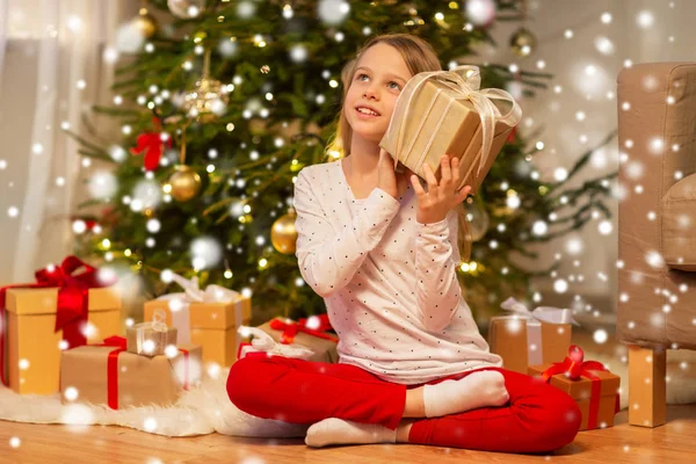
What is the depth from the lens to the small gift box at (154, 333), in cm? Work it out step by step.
Edges: (127, 333), (176, 333)
Physical span across the view ≈ 10.0 cm
Span in the image = 176 − 127 = 49 px
Focal length ≈ 1910 px
Depth = focal length × physical span ÷ span in the image = 1910 × 10.0 ÷ 49 = 389.8 cm
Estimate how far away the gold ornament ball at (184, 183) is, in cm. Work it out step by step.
Edges: (183, 164), (183, 201)
Physical span across the view ≈ 8.7 cm
Span in the image = 201 − 164 = 37 px
Depth = focal length × physical span ÷ span in the image = 1910 × 8.7 ÷ 37 = 449.1 cm
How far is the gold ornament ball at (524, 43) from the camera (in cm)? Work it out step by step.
Edges: (513, 32), (532, 52)
Physical span across the view ≈ 7.4 cm
Span in the image = √((532 − 513)² + (52 − 32)²) = 28 px
Depth = focal length × physical span ÷ span in the image = 1910 × 7.4 ÷ 28 = 504.8 cm
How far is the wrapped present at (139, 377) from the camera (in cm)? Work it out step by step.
Edges: (60, 372), (200, 372)
Physical span across the view ≈ 28.7 cm
Span in the image = 200 − 60 = 140 px
Depth = focal length × physical span ÷ span in the image = 1910 × 28.7 ÷ 140 = 391.6 cm
